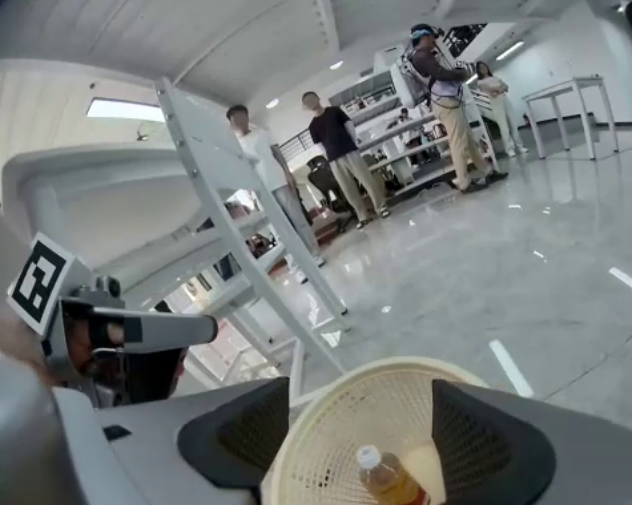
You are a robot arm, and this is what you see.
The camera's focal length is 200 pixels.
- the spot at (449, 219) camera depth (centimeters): 124
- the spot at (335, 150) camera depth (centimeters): 239
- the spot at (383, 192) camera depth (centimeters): 272
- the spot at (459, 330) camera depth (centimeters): 45
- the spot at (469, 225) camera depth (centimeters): 100
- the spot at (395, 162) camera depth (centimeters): 275
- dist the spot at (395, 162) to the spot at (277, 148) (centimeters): 177
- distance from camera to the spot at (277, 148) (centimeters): 190
